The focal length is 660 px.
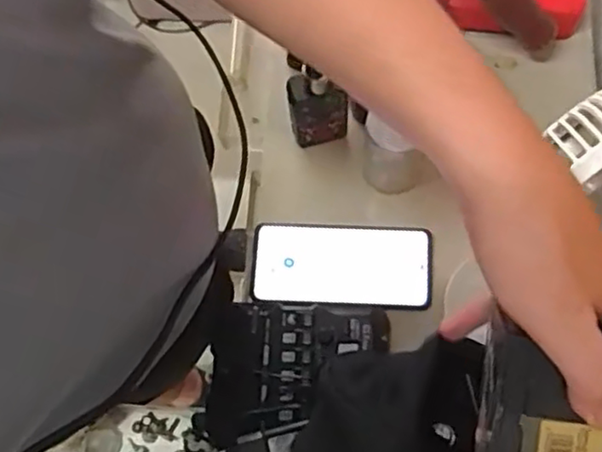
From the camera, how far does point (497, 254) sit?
30.8 cm

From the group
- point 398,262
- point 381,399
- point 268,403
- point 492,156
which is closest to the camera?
point 492,156

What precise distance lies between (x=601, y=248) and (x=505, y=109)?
0.09 meters

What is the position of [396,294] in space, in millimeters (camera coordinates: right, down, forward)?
(88, 63, 593)

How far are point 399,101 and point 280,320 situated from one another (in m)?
0.29

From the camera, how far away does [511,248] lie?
0.996ft

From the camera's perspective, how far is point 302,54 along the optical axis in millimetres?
348

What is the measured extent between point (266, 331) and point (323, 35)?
304 mm

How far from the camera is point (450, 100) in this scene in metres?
0.30

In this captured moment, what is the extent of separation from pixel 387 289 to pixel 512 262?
0.965 feet

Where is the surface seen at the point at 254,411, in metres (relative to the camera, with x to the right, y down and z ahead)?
(-0.037, 0.150, 0.524)

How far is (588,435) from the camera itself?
320mm

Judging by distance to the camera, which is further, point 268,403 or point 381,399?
point 268,403

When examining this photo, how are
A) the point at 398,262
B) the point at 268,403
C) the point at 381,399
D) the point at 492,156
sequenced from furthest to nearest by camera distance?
the point at 398,262 → the point at 268,403 → the point at 381,399 → the point at 492,156

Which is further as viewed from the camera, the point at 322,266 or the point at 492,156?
the point at 322,266

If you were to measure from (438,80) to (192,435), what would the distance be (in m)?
0.57

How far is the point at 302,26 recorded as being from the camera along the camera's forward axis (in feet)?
1.08

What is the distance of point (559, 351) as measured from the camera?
0.980 feet

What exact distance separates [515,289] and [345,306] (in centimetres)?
28.2

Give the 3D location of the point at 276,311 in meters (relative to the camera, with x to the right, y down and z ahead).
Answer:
(-0.021, 0.075, 0.571)

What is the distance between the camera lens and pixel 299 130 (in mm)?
628

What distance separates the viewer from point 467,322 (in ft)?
1.35

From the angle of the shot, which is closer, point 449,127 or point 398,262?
point 449,127
